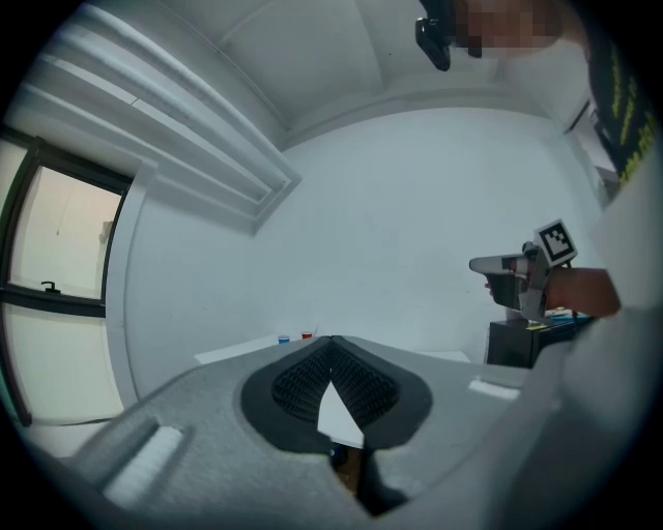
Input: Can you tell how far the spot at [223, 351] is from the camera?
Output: 69 cm
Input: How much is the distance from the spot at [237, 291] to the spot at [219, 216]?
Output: 63 cm
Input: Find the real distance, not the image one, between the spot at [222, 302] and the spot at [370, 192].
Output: 137 cm
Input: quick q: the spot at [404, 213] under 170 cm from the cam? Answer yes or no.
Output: yes
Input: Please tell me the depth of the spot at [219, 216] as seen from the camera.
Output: 108 cm
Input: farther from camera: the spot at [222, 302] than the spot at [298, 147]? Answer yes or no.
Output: no
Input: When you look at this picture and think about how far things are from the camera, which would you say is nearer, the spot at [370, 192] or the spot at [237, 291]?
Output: the spot at [370, 192]
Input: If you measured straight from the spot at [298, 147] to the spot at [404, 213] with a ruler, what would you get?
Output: 127 cm
